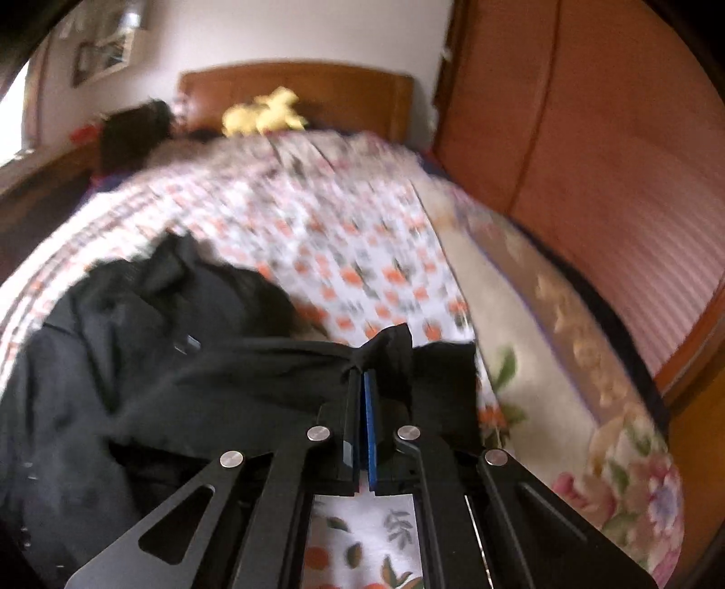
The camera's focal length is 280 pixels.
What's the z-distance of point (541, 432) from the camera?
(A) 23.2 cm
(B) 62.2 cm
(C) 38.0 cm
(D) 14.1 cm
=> A
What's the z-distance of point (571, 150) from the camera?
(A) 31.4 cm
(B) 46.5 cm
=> B
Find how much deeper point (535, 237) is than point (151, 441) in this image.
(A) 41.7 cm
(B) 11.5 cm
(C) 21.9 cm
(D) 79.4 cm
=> A
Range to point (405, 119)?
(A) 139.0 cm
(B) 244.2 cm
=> A
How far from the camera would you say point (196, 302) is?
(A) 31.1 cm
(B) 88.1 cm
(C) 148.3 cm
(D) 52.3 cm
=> A
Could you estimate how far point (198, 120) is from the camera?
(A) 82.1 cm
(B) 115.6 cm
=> B
